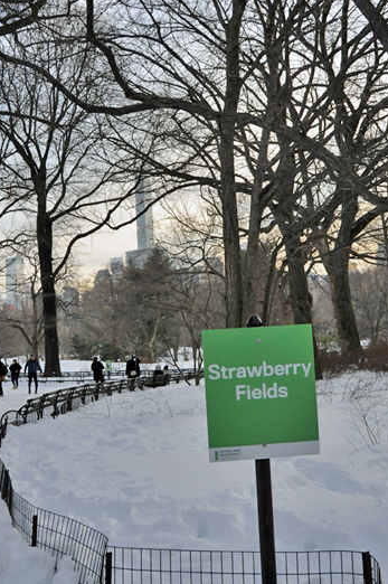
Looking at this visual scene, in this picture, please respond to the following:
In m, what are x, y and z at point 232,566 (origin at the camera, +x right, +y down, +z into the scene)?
(0.33, 2.36, 5.13)

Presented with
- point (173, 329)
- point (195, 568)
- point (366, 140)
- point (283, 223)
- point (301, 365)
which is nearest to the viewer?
point (301, 365)

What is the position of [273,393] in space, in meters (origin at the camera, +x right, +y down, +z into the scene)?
(0.51, 0.64, 3.78)

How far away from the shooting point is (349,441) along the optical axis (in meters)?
9.42

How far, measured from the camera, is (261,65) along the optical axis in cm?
1205

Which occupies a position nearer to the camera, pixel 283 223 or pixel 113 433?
pixel 113 433

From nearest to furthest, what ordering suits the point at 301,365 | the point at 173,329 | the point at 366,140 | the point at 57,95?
the point at 301,365 → the point at 366,140 → the point at 57,95 → the point at 173,329

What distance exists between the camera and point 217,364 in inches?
150

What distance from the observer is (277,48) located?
10856 mm

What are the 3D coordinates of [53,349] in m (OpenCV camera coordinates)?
(-8.23, 3.36, 35.19)

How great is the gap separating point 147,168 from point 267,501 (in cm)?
1581

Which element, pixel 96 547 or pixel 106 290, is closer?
pixel 96 547

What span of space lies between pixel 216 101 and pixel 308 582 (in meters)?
12.0

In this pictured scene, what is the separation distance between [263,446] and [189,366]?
53.1 metres

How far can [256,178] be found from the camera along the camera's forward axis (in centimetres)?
1312

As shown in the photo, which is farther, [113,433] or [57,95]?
[57,95]

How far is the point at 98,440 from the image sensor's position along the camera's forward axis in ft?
42.0

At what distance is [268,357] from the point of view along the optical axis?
149 inches

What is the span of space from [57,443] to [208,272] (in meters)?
11.4

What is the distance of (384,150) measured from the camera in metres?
10.2

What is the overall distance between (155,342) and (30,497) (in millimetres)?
46201

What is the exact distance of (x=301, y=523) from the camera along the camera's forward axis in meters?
6.19

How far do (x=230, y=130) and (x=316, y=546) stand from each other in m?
9.51
